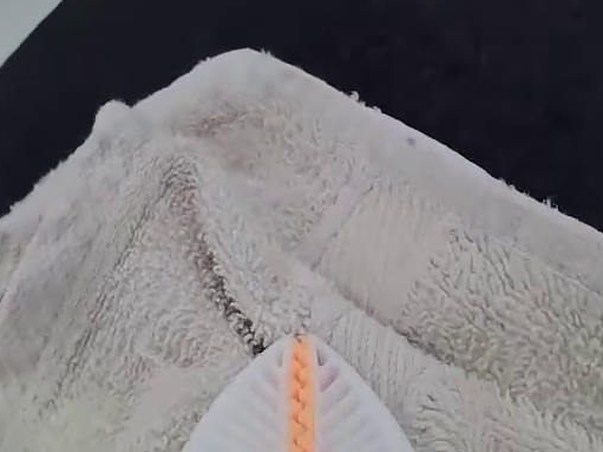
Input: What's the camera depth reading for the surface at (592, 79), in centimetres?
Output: 14.2cm.
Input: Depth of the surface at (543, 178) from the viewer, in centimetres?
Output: 13.6cm.
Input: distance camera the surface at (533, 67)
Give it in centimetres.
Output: 15.4cm.
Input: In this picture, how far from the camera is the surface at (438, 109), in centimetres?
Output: 16.2cm.
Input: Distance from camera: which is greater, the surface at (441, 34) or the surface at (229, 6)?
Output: The surface at (229, 6).
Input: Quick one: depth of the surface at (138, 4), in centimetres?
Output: 29.8cm.
